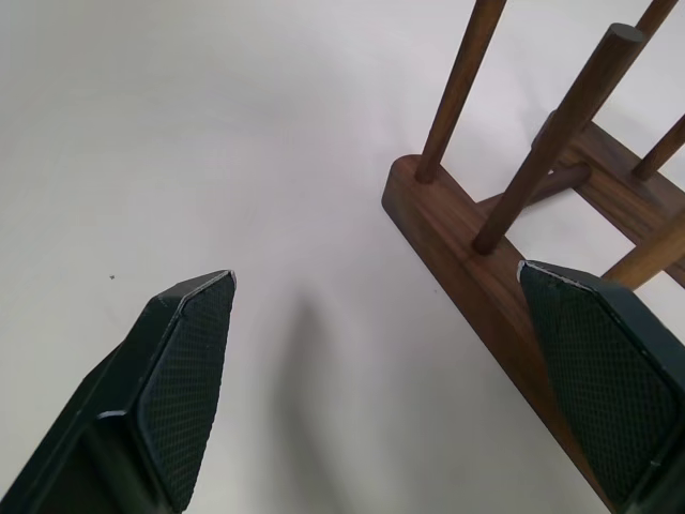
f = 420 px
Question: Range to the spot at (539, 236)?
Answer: 18.5 cm.

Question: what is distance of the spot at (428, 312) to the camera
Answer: 15.6 cm.

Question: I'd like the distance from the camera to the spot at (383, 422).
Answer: 12.9 cm.

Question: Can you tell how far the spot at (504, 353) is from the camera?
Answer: 14.4 cm.

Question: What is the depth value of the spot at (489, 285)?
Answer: 14.8 cm.

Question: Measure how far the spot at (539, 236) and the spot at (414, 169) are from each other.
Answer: 6.4 cm.

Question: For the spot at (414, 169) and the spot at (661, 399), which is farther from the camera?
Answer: The spot at (414, 169).

